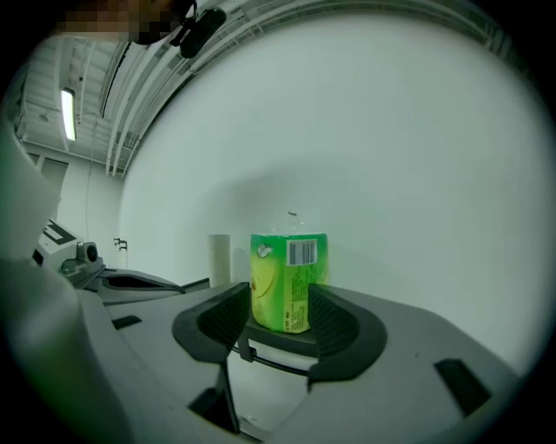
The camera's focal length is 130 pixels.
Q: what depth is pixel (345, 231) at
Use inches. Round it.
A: around 7in
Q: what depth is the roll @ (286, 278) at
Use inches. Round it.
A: around 4in
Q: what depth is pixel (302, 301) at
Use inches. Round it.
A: around 4in
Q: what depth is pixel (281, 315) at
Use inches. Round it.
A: around 4in
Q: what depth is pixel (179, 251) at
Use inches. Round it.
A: around 13in
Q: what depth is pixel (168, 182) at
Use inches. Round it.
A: around 17in
